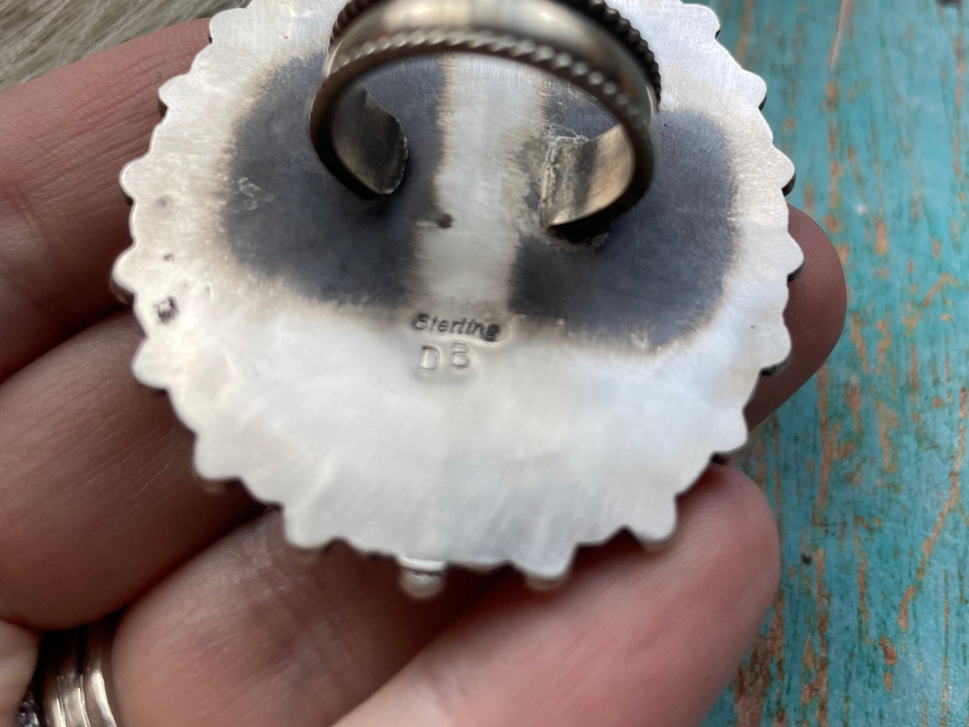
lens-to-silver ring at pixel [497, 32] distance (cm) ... 11
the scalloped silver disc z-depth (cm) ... 12
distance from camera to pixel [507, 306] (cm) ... 12
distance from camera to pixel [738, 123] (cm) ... 13
